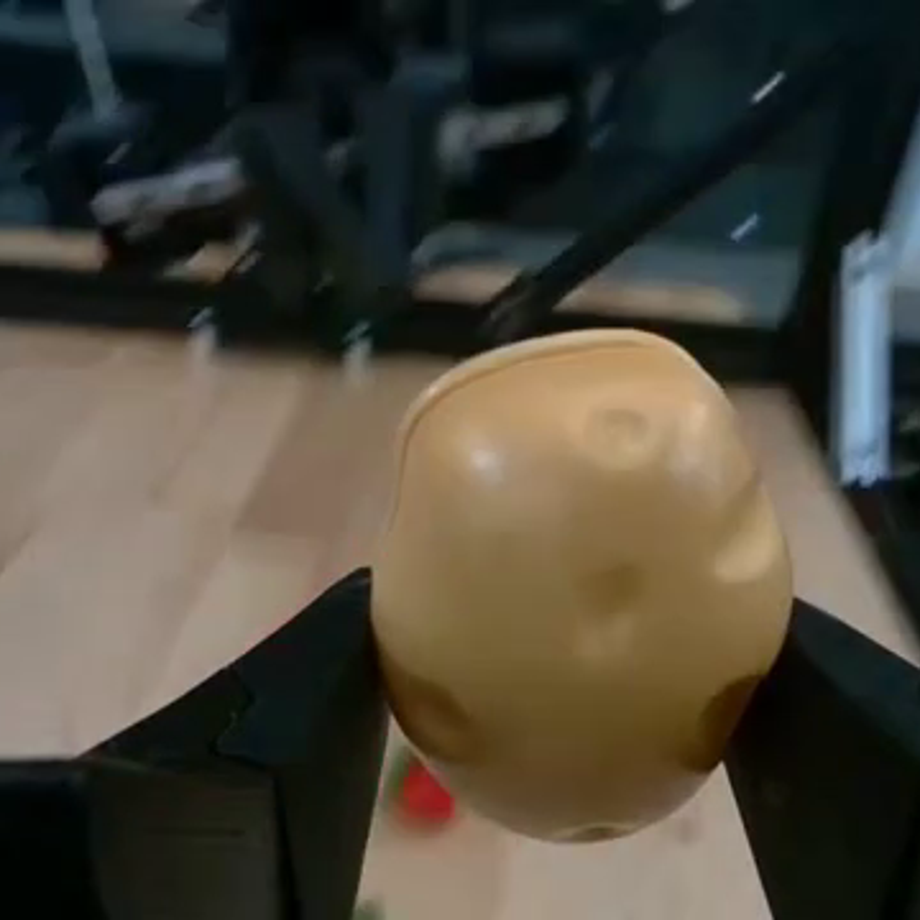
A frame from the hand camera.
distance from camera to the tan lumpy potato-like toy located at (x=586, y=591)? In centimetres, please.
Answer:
It's 7.6 centimetres away.
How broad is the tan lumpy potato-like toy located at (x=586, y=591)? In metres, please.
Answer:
0.042 metres wide.
